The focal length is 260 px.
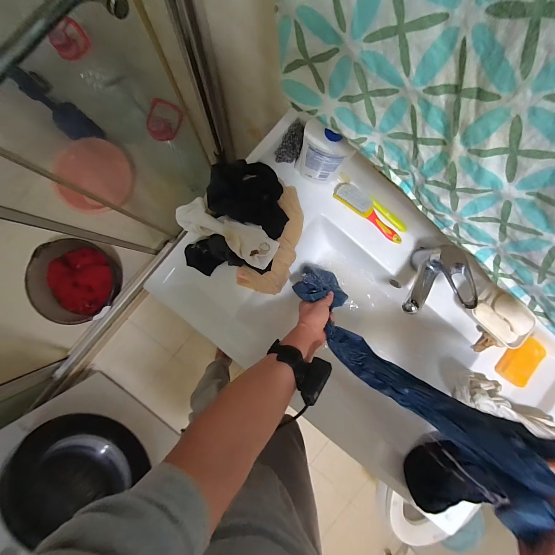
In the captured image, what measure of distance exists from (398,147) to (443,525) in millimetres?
735

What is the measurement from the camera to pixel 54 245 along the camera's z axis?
116.2cm

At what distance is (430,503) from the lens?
501 millimetres

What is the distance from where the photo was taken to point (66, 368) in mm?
1198

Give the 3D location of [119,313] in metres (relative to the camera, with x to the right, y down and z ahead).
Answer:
(-0.743, 0.168, 1.227)

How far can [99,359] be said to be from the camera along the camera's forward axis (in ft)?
4.20

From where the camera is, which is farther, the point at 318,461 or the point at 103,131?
the point at 318,461

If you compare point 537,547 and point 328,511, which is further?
point 328,511

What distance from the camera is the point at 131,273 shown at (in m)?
1.29

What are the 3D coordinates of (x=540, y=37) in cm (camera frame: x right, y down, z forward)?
(11.7, -10.7, 11.6)

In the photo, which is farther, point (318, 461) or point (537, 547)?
point (318, 461)

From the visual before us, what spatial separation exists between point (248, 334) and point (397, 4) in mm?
509

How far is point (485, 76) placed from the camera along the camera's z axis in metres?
0.14

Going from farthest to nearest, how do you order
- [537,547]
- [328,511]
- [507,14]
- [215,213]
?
[328,511], [215,213], [537,547], [507,14]

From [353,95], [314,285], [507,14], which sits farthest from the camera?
[314,285]

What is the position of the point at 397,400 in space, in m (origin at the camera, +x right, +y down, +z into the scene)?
(0.200, 0.205, 0.434)

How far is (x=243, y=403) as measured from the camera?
33.1cm

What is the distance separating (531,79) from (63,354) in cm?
156.8

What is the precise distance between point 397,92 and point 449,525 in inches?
30.42

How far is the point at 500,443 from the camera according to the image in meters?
0.31

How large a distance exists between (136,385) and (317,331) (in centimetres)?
122.7

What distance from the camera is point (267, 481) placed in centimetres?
51.9

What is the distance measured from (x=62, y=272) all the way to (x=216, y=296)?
3.468ft
